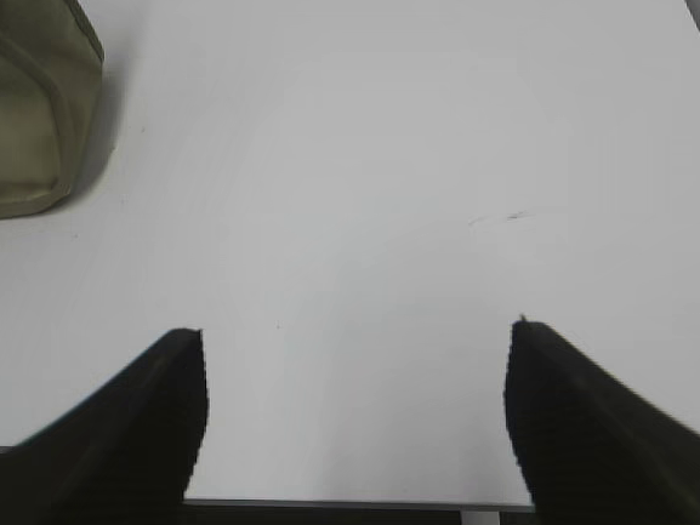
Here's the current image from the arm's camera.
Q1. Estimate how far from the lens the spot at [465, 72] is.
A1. Around 0.441 m.

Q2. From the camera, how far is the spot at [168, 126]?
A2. Around 0.432 m.

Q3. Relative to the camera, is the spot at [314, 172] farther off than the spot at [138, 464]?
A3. Yes.

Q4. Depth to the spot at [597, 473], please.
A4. Around 0.083 m.

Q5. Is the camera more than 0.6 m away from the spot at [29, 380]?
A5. No.

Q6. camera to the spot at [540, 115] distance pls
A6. Around 0.412 m.

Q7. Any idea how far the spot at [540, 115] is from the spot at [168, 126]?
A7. Around 0.265 m.

